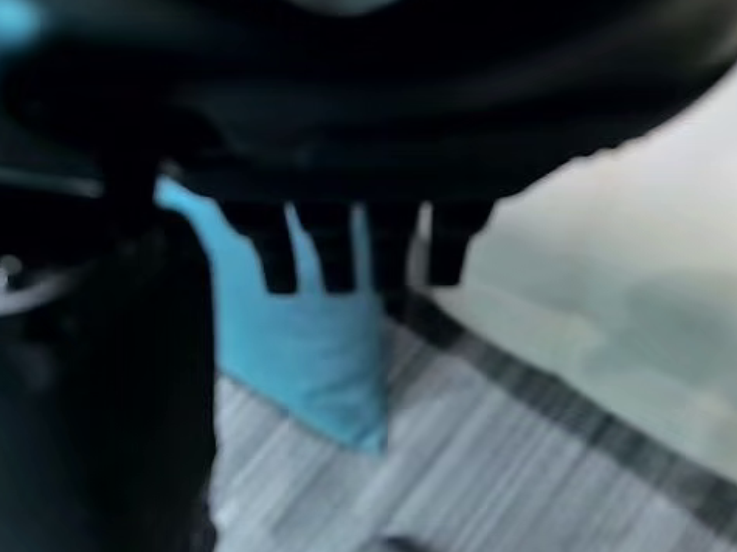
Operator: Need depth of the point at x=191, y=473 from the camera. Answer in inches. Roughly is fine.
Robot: Somewhere near 4 inches.
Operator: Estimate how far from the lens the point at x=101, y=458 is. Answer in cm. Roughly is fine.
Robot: The point at x=101, y=458 sits about 8 centimeters away.
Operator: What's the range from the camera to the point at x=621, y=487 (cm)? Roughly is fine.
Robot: Maybe 47 centimeters.
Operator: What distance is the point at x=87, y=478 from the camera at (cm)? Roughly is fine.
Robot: It's 8 centimeters away.
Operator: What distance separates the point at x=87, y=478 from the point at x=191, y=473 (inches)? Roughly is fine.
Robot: I get 1 inch.
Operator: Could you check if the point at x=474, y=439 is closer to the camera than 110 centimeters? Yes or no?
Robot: Yes
